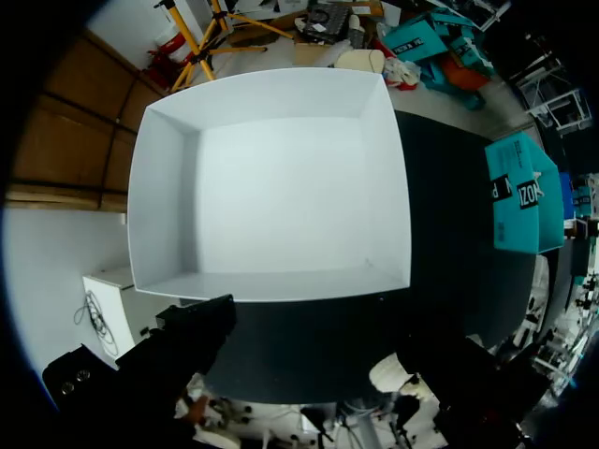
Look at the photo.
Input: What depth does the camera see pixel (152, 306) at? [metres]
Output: around 1.067 metres
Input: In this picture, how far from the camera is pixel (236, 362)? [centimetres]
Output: around 34.6 centimetres
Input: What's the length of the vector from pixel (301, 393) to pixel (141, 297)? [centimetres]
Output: around 144.5 centimetres
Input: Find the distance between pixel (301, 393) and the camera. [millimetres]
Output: around 349 millimetres
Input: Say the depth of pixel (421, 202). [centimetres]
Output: around 34.5 centimetres
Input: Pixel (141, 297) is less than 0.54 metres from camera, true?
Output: no
